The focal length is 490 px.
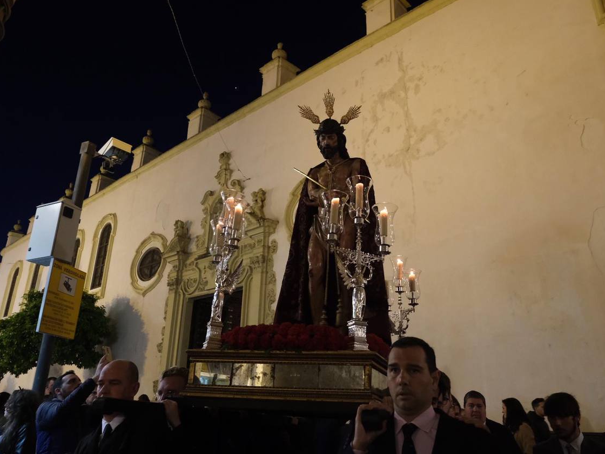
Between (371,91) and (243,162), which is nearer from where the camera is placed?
(371,91)

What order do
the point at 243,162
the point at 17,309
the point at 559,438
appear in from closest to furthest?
the point at 559,438 < the point at 243,162 < the point at 17,309

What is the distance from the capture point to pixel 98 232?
1517cm

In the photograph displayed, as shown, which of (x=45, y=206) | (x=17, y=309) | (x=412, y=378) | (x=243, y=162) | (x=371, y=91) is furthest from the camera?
(x=17, y=309)

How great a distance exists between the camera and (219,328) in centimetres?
320

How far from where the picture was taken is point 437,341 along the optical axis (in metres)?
6.52

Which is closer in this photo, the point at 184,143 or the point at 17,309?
the point at 184,143

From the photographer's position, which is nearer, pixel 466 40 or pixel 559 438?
pixel 559 438

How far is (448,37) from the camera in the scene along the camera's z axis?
25.8 ft

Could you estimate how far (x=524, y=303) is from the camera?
19.4ft

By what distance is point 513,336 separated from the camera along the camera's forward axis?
5.88m

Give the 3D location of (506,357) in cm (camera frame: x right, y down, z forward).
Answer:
(244, 156, 585)

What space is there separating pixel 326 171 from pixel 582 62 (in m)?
4.29

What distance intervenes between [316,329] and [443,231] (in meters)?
4.54

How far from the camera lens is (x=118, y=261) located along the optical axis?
13.6 metres

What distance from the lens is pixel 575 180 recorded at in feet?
19.4

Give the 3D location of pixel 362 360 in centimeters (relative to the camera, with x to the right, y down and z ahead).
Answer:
(30, 67, 250)

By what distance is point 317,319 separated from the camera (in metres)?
3.64

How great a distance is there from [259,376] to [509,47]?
6.42m

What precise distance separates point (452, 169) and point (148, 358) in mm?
8025

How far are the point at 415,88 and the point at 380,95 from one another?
71cm

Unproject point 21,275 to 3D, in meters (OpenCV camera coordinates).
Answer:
(-10.61, 1.83, 19.08)

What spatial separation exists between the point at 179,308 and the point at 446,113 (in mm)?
7041
